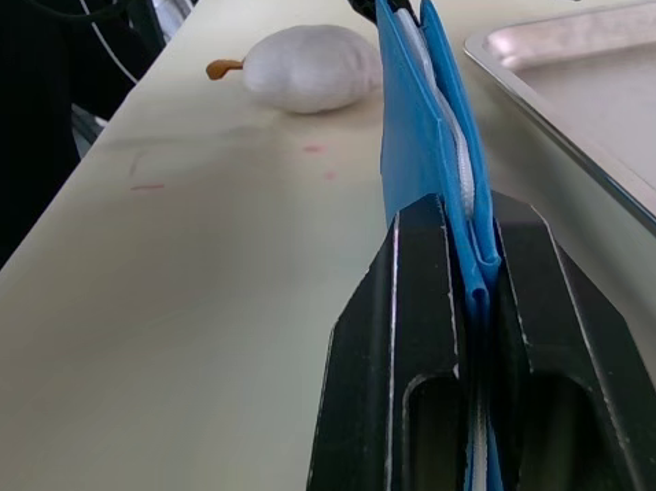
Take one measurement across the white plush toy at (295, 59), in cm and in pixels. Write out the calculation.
Physical size ≈ 4.7 cm
Edges: (295, 26), (295, 111)
Size in the image = 111 − 26 = 85 px
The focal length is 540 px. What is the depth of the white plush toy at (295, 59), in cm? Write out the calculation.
Depth = focal length × physical size / size in the image = 540 × 4.7 / 85 = 29.9 cm
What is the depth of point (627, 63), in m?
0.35
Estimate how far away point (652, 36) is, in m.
0.37
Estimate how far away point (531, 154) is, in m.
0.26
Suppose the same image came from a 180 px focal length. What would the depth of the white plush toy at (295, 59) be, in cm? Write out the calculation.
Depth = focal length × physical size / size in the image = 180 × 4.7 / 85 = 10.0 cm
